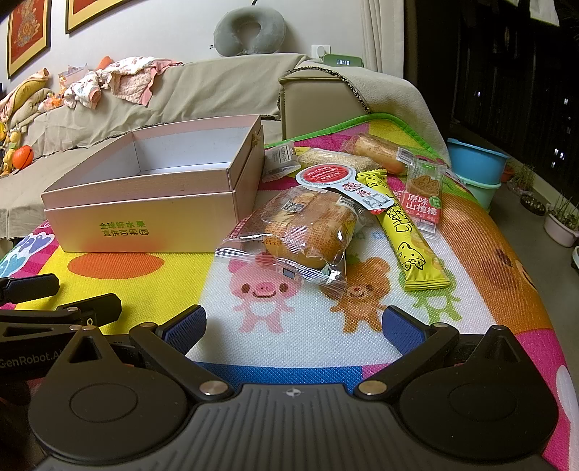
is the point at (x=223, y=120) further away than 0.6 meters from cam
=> Nope.
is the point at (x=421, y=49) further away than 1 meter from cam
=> Nope.
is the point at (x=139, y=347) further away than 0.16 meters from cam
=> Nope.
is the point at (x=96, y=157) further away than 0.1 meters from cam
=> Yep.
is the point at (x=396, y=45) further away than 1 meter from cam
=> Nope.
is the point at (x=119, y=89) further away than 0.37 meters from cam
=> Yep.
